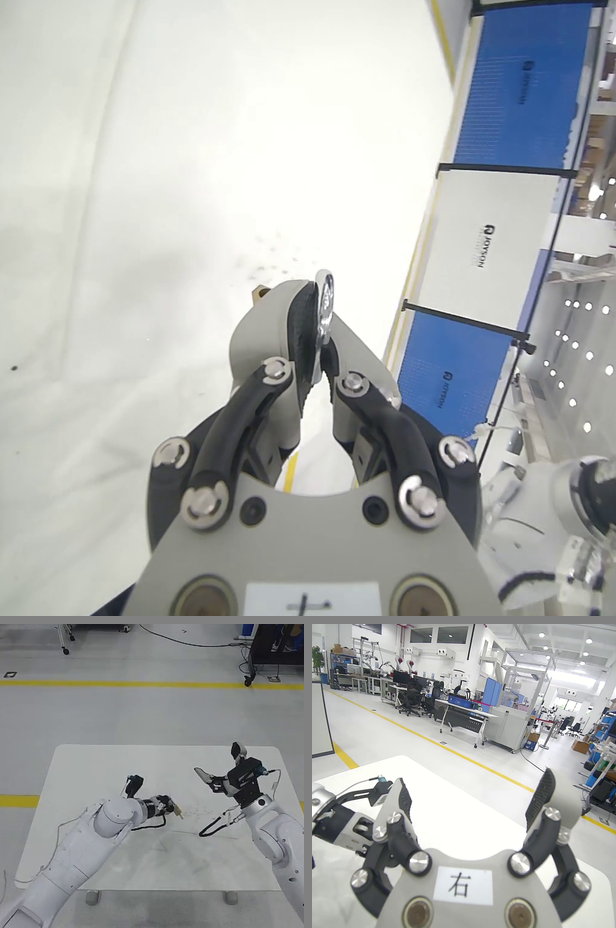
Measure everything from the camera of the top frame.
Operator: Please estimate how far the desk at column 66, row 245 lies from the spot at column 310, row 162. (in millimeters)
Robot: Looks like 178 millimeters.
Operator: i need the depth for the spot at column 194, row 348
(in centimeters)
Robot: 20.1 centimeters.
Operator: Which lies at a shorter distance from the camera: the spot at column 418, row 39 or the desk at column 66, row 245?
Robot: The desk at column 66, row 245, by the look of it.
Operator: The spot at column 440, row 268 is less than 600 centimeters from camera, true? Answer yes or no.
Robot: yes
